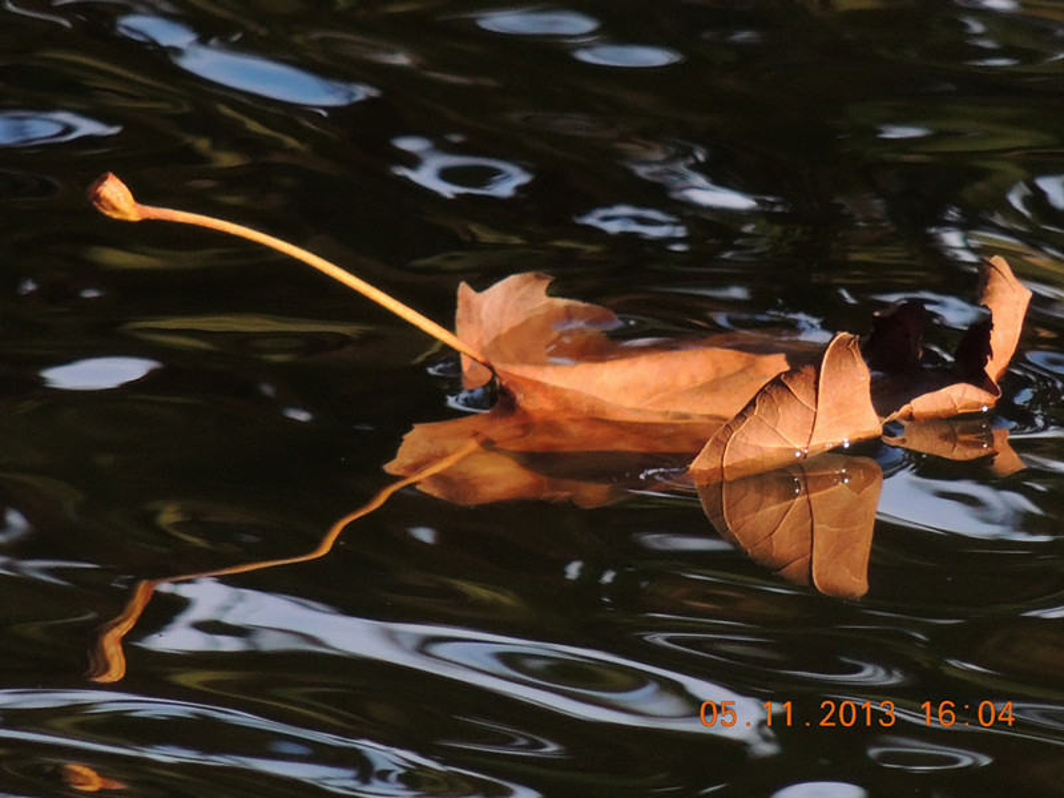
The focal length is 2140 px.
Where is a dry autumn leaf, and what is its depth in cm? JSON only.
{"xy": [669, 415], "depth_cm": 45.9}
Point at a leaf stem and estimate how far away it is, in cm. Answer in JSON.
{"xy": [133, 213], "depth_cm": 39.3}
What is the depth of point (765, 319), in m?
0.52
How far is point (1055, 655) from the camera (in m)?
0.38
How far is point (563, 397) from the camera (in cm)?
45.7
